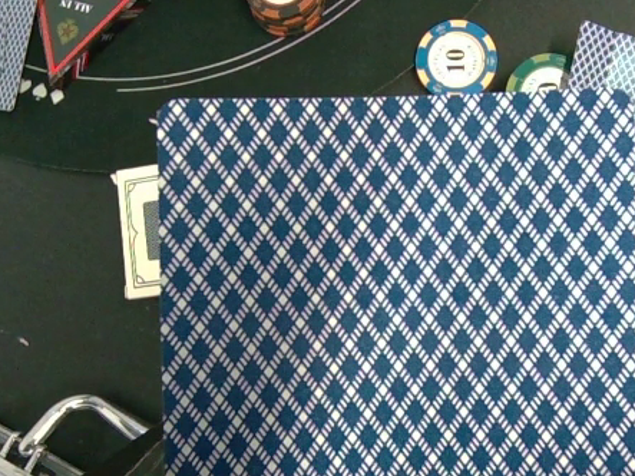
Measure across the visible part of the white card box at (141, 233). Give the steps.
True size ≈ 6.4 cm
Endpoints: (134, 167), (148, 297)
Size in pixels = √((148 - 134)² + (297 - 167)²) = 131 px
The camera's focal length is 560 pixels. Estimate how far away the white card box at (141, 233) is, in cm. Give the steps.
Depth = focal length × true size / size in pixels = 560 × 6.4 / 131 = 27.4 cm
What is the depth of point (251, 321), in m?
0.071
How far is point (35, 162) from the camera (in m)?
0.301
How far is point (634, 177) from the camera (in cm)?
7.1
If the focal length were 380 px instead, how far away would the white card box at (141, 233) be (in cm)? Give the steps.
Depth = focal length × true size / size in pixels = 380 × 6.4 / 131 = 18.6 cm
